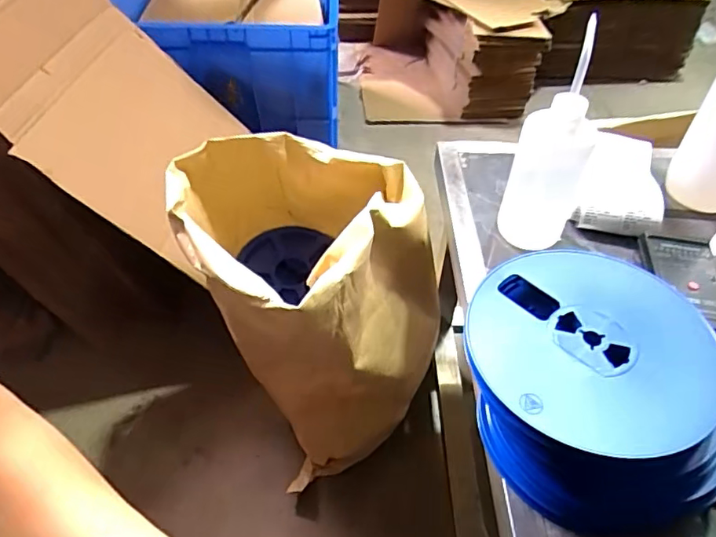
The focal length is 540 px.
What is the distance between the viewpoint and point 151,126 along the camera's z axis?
920mm

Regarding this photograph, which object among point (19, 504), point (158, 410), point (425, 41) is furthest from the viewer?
point (425, 41)

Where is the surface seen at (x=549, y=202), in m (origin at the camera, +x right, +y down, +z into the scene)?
(0.207, -0.071, 0.565)

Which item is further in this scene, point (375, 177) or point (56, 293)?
point (56, 293)

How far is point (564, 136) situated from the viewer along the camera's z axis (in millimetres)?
490

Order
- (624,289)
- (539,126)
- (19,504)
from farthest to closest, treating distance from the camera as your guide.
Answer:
(539,126)
(624,289)
(19,504)

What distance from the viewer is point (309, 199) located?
2.674 ft

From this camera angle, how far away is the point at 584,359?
361mm

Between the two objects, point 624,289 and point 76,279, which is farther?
point 76,279

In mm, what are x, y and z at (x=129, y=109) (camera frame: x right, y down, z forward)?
(-376, -262, 907)

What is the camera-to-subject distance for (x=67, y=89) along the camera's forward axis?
82.5cm

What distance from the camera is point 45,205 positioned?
2.568ft

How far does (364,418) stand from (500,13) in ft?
4.17

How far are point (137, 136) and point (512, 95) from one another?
967 millimetres

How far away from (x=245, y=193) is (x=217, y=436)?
0.40 meters

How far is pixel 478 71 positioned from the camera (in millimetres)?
1397

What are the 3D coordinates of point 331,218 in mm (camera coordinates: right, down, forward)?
(-40, -78, 840)

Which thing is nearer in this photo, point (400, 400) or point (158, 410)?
point (400, 400)

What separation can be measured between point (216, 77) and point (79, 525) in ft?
3.35

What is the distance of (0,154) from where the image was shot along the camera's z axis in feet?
2.42

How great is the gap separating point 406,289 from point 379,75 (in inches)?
46.94

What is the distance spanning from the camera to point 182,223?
2.112 feet

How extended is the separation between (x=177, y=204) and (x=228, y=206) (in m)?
0.17
